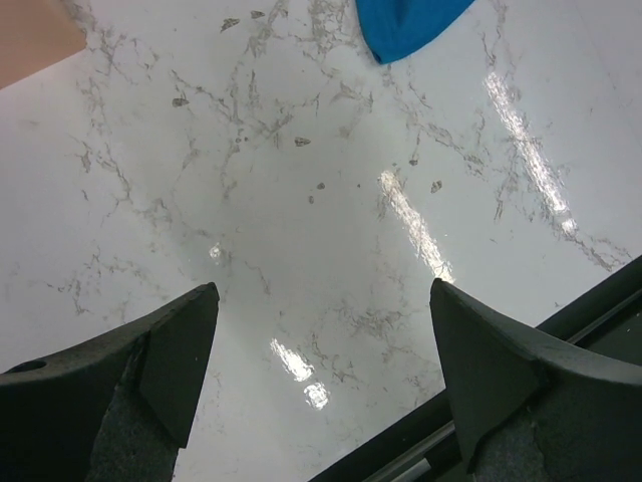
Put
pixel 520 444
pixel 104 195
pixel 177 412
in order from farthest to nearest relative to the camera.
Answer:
pixel 104 195 → pixel 177 412 → pixel 520 444

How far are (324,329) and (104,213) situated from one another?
0.170 m

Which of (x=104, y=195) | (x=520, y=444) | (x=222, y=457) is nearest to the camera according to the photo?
(x=520, y=444)

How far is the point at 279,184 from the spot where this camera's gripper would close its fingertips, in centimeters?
14.2

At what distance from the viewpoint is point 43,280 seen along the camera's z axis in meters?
0.257

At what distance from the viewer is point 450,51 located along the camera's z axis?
0.286m

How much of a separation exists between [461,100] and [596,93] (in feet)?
0.372

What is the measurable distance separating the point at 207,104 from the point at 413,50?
15.0 cm

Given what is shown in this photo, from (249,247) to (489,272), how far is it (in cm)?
18.3

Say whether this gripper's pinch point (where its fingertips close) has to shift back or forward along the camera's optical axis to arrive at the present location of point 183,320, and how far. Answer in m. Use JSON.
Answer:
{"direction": "back", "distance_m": 0.036}

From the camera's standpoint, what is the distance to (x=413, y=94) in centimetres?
28.5

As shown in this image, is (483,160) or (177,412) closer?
(177,412)

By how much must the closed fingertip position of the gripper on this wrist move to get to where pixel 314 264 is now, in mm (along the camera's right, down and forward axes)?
(-7, -3, 133)

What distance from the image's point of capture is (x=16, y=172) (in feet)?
0.821

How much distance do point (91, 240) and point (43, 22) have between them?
12.8 cm

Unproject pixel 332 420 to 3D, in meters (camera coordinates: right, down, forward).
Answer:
(0.004, 0.133, 0.293)

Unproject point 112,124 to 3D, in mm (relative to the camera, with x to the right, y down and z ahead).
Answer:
(-141, -78, 257)

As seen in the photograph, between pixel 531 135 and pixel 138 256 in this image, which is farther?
pixel 531 135

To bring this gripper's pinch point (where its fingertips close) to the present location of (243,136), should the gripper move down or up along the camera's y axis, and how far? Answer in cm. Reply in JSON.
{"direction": "up", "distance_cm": 9.2}

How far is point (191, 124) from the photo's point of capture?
26.4 centimetres

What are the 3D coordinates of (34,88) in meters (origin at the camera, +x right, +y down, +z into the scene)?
(-0.187, -0.098, 0.249)

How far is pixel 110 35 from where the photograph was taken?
253 mm

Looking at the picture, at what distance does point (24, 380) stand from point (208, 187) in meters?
0.217

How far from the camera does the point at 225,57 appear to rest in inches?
10.40

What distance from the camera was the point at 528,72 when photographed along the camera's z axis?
296 millimetres

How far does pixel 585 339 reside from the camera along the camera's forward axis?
31.8 centimetres

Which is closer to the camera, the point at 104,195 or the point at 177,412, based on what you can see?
the point at 177,412
